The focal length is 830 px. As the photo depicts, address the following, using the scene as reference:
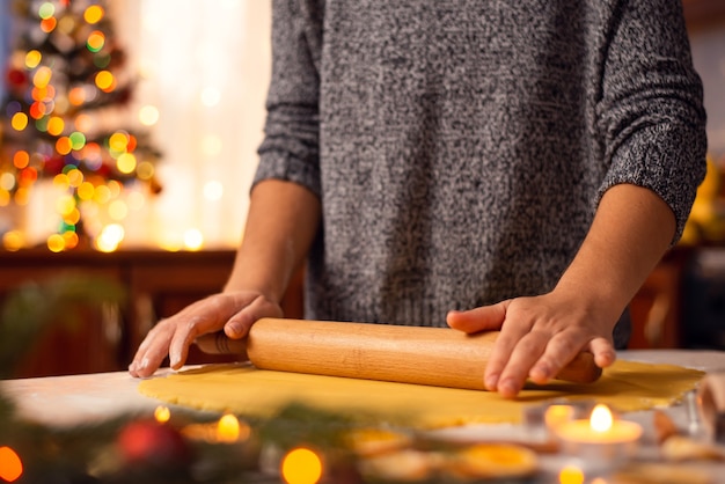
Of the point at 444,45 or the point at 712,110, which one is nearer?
the point at 444,45

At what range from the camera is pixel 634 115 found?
98 cm

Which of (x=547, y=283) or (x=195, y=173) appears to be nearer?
(x=547, y=283)

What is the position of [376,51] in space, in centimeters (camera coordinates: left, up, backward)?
(-2, 26, -115)

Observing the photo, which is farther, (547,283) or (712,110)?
(712,110)

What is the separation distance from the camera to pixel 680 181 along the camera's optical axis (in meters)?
0.94

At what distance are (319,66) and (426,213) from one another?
29 cm

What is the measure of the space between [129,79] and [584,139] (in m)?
2.20

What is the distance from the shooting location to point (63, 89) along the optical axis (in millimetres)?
2844

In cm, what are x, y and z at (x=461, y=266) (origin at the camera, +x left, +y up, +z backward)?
(-13, -3, -112)

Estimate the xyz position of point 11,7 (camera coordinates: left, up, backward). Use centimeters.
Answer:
(133, 89, -316)

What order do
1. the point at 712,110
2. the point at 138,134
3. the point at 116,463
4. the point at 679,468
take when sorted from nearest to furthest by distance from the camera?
the point at 116,463 → the point at 679,468 → the point at 138,134 → the point at 712,110

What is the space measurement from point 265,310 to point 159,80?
242 cm

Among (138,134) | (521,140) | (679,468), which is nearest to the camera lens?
(679,468)

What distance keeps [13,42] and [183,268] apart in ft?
4.33

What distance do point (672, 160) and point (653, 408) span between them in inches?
13.9

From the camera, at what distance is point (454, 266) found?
3.67 ft

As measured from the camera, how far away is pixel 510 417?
25.3 inches

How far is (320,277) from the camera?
1268 millimetres

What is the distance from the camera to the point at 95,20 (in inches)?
112

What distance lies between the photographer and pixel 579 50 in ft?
3.65

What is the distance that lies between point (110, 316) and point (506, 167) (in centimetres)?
160

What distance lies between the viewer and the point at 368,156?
1162 mm
